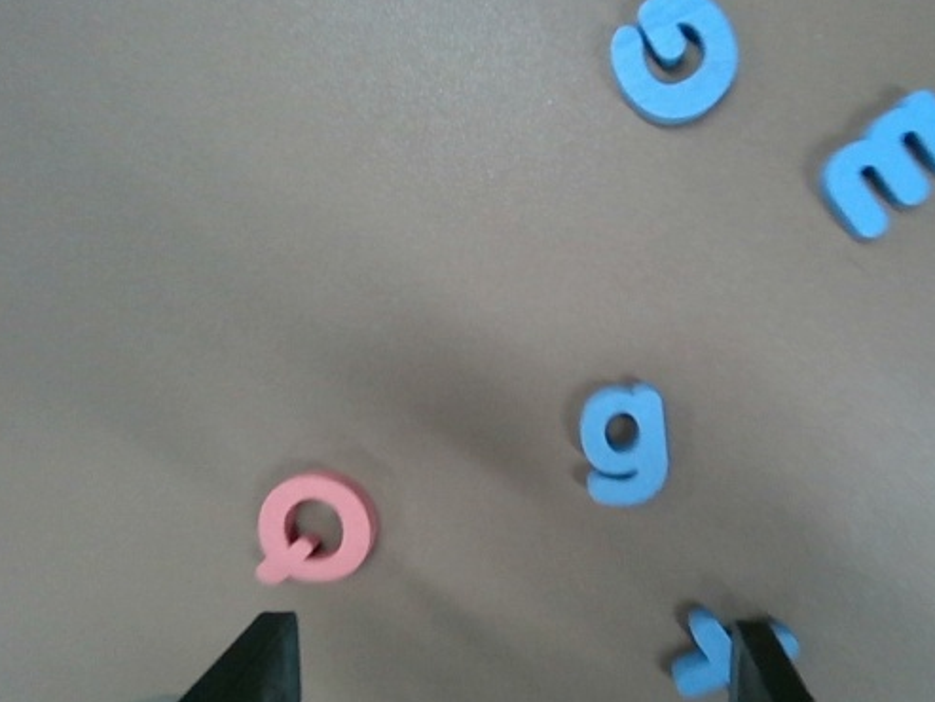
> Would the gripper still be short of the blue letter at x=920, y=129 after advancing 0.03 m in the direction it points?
Yes.
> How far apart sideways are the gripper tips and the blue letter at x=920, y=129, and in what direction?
106 mm right.
